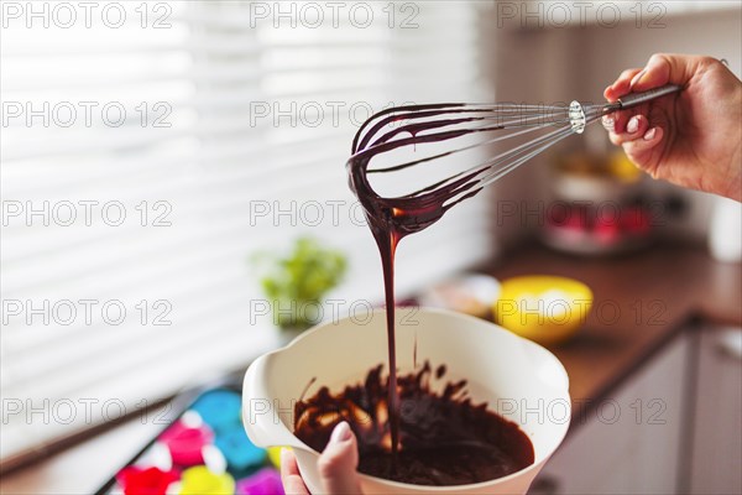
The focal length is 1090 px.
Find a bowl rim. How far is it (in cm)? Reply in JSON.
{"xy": [406, 484], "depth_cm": 73.0}
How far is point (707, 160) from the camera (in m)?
0.98
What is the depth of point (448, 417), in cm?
87.5
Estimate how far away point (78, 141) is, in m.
1.00
